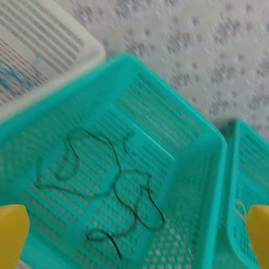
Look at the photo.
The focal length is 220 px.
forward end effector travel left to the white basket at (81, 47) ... 33 cm
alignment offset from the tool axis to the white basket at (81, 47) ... left 10 cm; up 5 cm
